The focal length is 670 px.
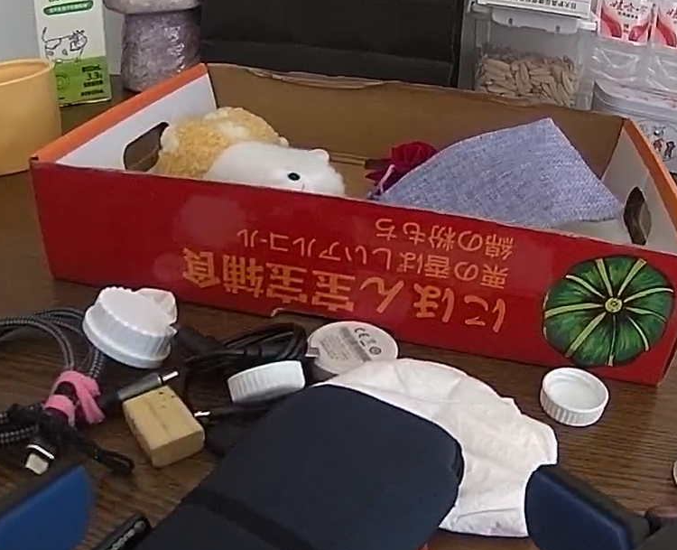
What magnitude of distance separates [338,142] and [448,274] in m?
0.247

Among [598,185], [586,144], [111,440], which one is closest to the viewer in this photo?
[111,440]

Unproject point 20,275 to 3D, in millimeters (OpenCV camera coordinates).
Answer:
(-182, -1, 355)

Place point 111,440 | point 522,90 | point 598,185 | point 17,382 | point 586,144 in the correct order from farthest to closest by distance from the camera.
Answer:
point 522,90, point 586,144, point 598,185, point 17,382, point 111,440

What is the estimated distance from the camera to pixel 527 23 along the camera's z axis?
54.3cm

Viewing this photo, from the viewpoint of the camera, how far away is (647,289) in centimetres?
26.9

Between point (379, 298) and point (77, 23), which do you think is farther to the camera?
point (77, 23)

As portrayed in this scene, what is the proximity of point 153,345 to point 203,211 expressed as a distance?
66mm

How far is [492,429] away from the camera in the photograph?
0.246 m

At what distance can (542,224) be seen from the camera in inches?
12.84

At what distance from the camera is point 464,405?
256 mm

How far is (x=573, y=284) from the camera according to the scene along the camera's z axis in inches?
10.90

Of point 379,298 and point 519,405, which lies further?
point 379,298

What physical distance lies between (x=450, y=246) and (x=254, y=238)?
88 millimetres

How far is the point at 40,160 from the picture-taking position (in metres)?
0.315

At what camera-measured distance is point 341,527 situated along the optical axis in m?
0.178

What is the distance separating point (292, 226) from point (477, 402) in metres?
0.110

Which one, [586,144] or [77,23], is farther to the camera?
[77,23]

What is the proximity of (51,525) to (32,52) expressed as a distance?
2.903 ft

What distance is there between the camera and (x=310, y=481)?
0.614 ft

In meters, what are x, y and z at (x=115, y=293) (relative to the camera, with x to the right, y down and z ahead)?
(-0.098, 0.007, 0.285)

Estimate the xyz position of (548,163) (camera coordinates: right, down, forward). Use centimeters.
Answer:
(11.8, -6.3, 36.1)

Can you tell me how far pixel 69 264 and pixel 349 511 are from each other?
0.228 m
